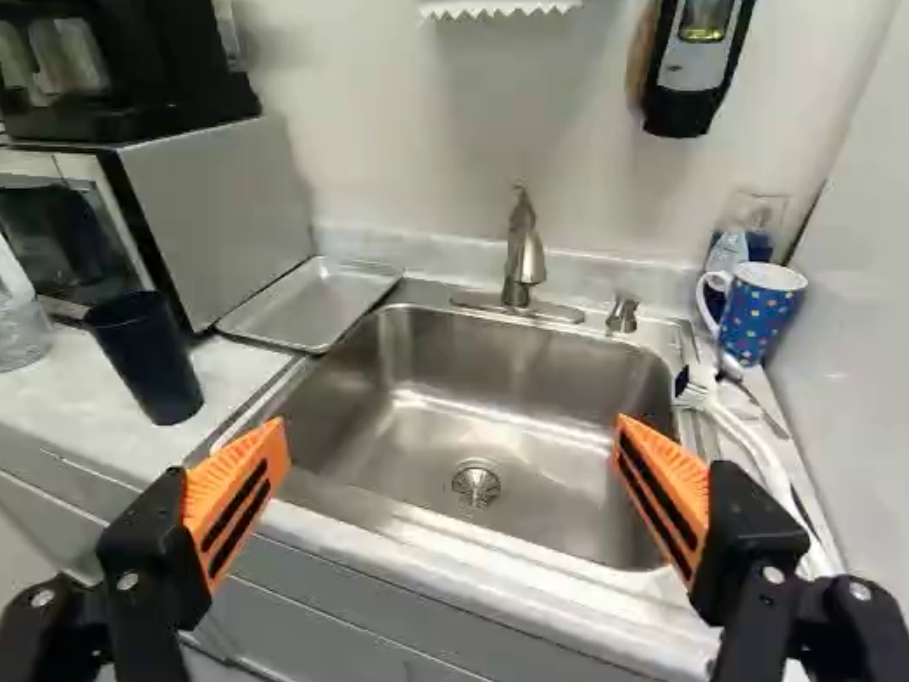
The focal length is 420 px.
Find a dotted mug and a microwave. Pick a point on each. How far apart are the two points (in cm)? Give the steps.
Dotted mug: at (763, 290), depth ≈ 59.2 cm
Microwave: at (196, 215), depth ≈ 67.0 cm
Offset across the image ≈ 86.6 cm
Depth offset = 67.0 − 59.2 = 7.8 cm
Total distance = √(offset across the image² + depth offset²) = √(86.6² + 7.8²) = 87.0 cm
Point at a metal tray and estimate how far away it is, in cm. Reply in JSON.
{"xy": [300, 314], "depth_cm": 79.9}
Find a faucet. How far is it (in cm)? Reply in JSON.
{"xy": [526, 267], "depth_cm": 74.1}
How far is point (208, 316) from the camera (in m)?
0.730
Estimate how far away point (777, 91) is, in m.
0.598
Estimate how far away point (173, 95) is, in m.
0.629
